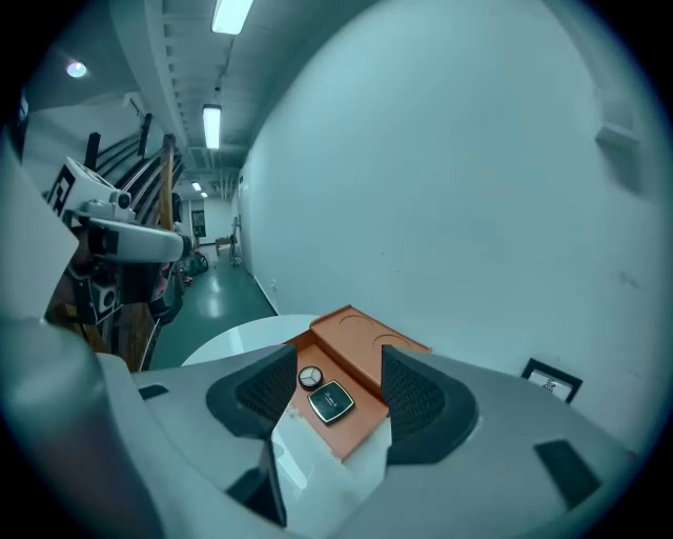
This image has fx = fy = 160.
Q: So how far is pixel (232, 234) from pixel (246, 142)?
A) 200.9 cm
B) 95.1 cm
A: A
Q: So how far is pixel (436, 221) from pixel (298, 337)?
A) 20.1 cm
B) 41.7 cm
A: B
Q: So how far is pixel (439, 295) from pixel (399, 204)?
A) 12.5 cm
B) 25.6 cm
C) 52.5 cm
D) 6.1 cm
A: B
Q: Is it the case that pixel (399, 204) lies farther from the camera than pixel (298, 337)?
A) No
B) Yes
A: B
